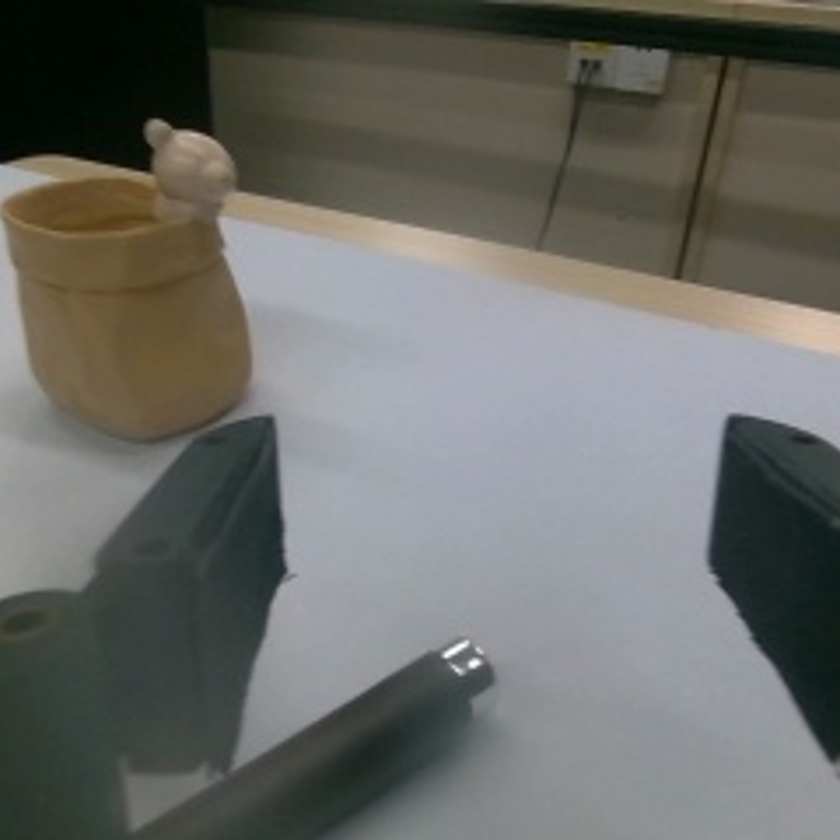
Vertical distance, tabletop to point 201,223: 3.0 in
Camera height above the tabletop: 6.5 in
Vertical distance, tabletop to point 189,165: 3.7 in
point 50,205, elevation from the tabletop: 2.8 in
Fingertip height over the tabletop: 3.9 in
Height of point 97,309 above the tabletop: 2.1 in
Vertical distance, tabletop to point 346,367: 0.0 in
